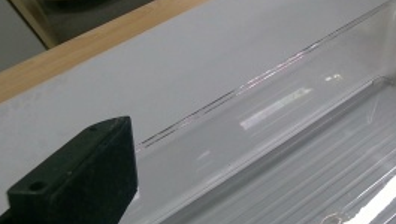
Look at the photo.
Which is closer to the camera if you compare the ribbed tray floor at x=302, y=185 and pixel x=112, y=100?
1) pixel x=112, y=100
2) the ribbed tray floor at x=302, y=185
2
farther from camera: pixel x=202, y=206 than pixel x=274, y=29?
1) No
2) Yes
1
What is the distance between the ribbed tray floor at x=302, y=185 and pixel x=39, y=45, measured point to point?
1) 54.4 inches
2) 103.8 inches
1
